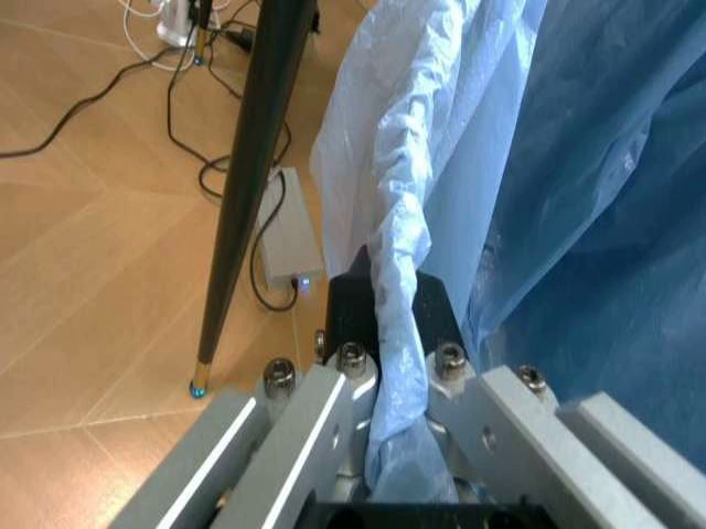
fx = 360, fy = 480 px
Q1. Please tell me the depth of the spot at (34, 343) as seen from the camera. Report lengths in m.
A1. The camera is 0.622 m from the spot at (34, 343).

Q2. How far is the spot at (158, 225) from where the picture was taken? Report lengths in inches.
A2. Roughly 31.4 in from the viewpoint.

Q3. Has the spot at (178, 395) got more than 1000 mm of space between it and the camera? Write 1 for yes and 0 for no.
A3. 0

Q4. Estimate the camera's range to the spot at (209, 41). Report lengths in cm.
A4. That's 110.7 cm.

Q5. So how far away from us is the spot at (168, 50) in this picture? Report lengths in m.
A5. It's roughly 1.036 m from the lens.

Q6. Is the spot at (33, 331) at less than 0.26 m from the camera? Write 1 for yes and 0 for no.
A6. 0

